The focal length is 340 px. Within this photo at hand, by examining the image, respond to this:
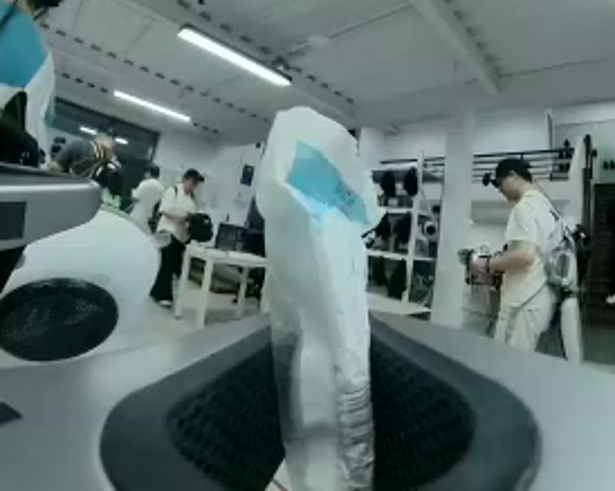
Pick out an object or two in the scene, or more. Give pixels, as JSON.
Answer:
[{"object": "crumpled white wrapper", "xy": [317, 310]}]

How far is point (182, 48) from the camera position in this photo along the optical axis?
320.3 cm

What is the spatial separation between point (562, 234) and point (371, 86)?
2.760m

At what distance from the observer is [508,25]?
1992 millimetres

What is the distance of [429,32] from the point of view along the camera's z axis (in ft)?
7.585

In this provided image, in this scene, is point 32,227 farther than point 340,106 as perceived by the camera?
No

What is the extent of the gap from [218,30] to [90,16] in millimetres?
1511

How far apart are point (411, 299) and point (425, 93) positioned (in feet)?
7.234

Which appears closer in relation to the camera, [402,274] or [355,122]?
[402,274]

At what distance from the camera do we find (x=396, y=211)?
3.000 meters

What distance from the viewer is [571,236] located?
1480 mm

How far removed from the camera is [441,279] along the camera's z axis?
3.203m

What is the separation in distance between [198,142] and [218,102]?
1.071 m

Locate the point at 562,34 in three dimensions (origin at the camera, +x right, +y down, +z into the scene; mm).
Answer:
(2070, -1548, 1925)

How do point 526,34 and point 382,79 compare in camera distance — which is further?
point 382,79

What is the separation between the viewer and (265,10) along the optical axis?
2360 millimetres

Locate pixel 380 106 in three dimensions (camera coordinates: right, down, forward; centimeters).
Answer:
(88.7, -164.8, 378.2)

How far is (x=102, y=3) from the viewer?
244.0 cm
